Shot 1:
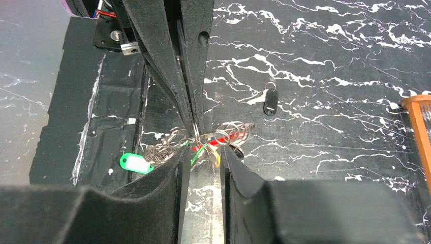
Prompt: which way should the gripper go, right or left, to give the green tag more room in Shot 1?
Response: right

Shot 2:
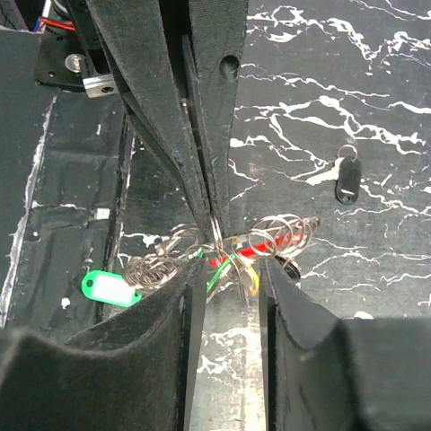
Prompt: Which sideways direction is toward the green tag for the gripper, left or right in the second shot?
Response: left

